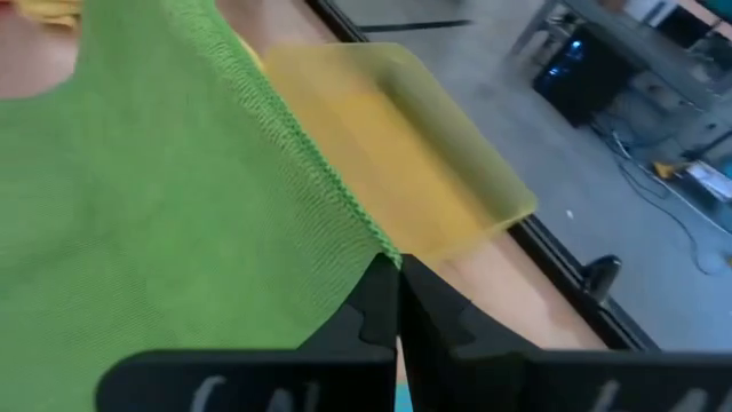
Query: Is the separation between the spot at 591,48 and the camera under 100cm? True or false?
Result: False.
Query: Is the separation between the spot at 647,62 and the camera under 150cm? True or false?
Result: False.
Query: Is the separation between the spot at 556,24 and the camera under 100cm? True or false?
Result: False.
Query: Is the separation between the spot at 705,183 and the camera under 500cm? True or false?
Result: True.
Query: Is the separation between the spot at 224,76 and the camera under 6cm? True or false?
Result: False.
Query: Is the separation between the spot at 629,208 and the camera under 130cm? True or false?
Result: False.
